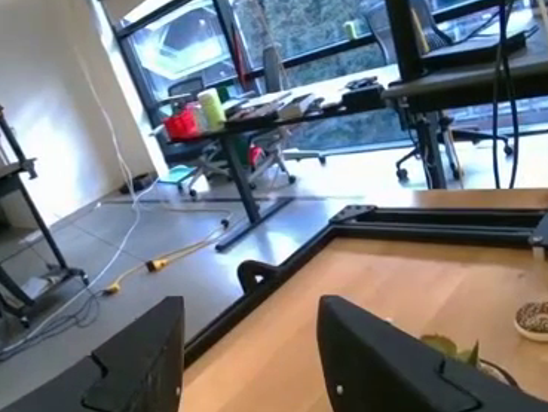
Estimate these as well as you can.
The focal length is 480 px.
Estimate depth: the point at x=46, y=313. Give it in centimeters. Roughly 325.1 cm from the viewpoint.
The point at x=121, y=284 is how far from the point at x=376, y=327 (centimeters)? Estimated: 344.7 cm.
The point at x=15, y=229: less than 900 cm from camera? Yep.
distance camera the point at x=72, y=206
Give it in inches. About 196.9 in.
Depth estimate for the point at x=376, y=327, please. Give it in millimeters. The point at x=376, y=327 sits about 88 mm away.
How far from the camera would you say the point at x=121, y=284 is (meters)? Approximately 3.304 m.
